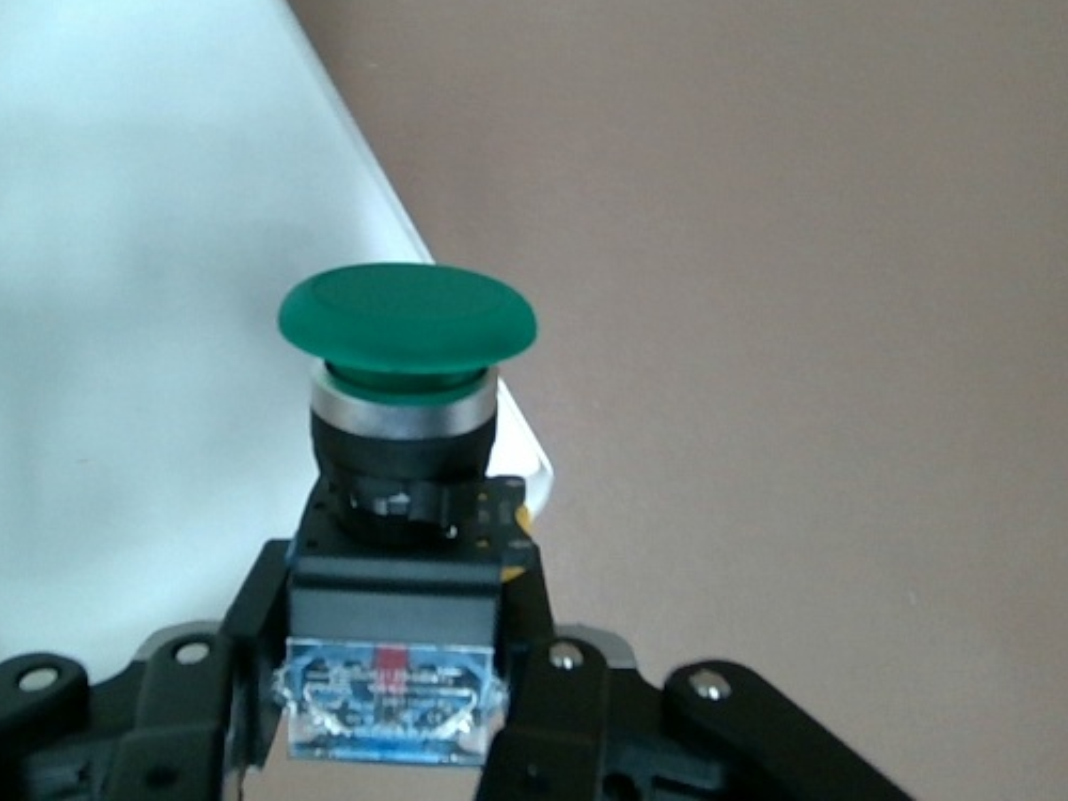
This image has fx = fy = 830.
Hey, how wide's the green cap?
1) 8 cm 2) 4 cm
2

